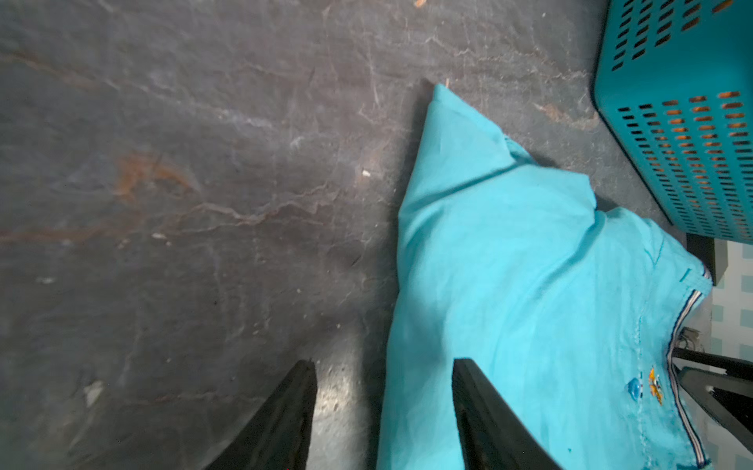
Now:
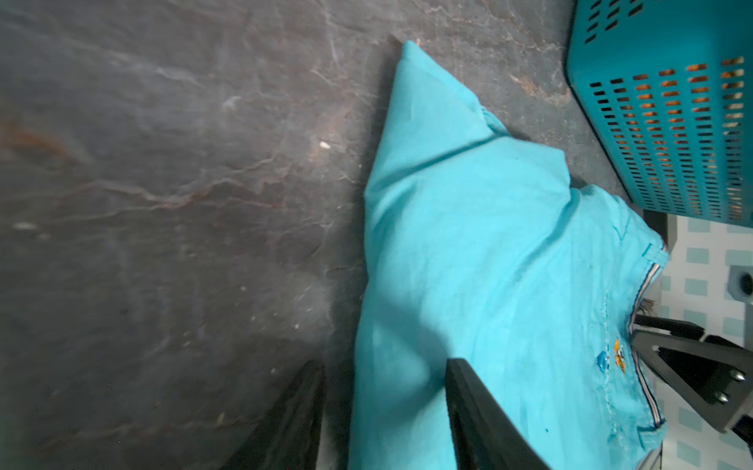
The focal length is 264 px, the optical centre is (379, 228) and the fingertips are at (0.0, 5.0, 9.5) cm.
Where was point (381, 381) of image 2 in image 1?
[409, 380]
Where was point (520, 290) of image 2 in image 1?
[541, 307]
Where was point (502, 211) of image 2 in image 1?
[522, 233]
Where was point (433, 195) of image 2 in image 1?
[459, 217]
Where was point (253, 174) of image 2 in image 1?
[310, 197]
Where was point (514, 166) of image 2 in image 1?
[535, 192]
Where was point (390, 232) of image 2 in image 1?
[419, 249]
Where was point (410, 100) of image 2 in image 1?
[439, 136]
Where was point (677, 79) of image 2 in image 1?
[709, 105]
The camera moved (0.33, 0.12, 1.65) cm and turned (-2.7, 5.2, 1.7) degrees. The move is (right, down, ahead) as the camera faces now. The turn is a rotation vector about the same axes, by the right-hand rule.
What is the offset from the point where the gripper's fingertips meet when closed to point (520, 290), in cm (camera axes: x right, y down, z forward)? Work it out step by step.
In image 1: (541, 307)
Lens distortion: small
Without the rotation = (541, 307) rotated by (2.7, -5.2, -1.7) degrees = (510, 286)
Parallax in x = 510 - 520 = -10 px
Pixels from centre = 510 - 379 = 131 px
Depth = (focal length * move right - pixels from centre * move ahead) / parallax = (264 * 0.33 - 131 * 1.65) / (-10) = (87.12 - 216.15) / (-10) = -129.03 / (-10) = 12.9 cm
Right of the camera ≈ 6.9 cm
Down from the camera ≈ 2.8 cm
From the fingertips = (right, down, depth) - fingertips = (6.9, 2.8, 12.9) - (0.0, 5.0, 9.5) = (6.9, -2.2, 3.4) cm
Between the fingers? no
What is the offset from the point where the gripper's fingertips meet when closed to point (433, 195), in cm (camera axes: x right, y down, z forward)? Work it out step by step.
In image 1: (459, 217)
Lens distortion: small
Without the rotation = (459, 217) rotated by (2.7, -5.2, -1.7) degrees = (433, 203)
Parallax in y = 203 - 195 = 8 px, too small to triangulate
Depth ≈ 10.2 cm
Right of the camera = (x - centre x) * depth / focal length = (433 - 379) * 10.2 / 264 = 2.1 cm
Down from the camera = (y - centre y) * depth / focal length = (195 - 228) * 10.2 / 264 = -1.3 cm
From the fingertips = (right, down, depth) - fingertips = (2.1, -1.3, 10.2) - (0.0, 5.0, 9.5) = (2.1, -6.3, 0.7) cm
Between the fingers? no
